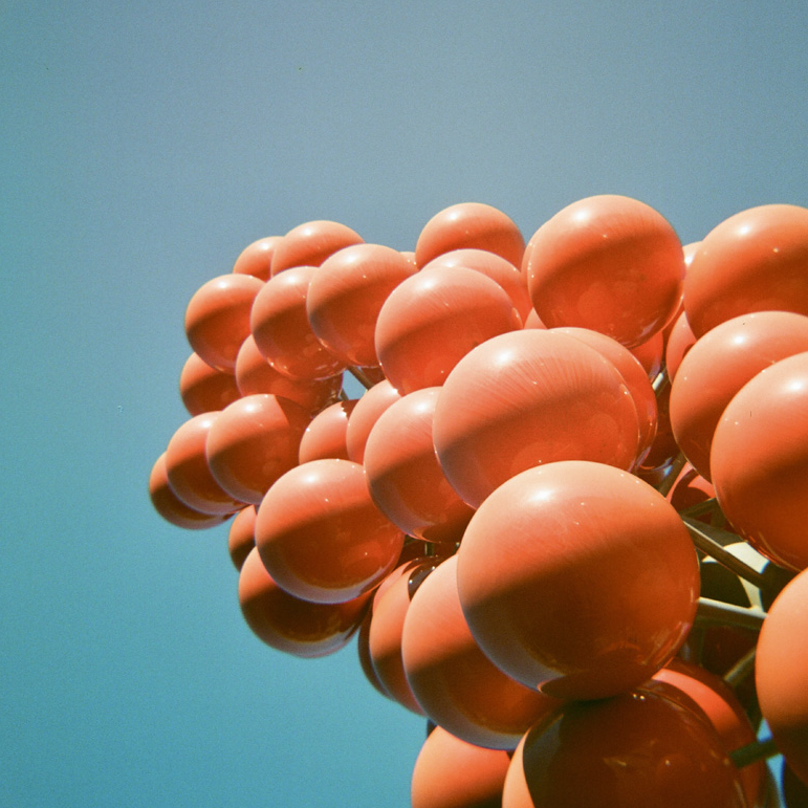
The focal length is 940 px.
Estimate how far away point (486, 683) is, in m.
1.789
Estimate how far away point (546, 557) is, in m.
1.438
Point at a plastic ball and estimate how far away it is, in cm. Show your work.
Position in the image: (579, 580)
Edges: (472, 519), (683, 638)
Span in the image = √((683 - 472)² + (638 - 519)²) = 242 px
Physical span ≈ 38.1 cm
Distance = focal length · physical span / span in the image = 940 · 38.1 / 242 = 148.0 cm
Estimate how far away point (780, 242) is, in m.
2.038
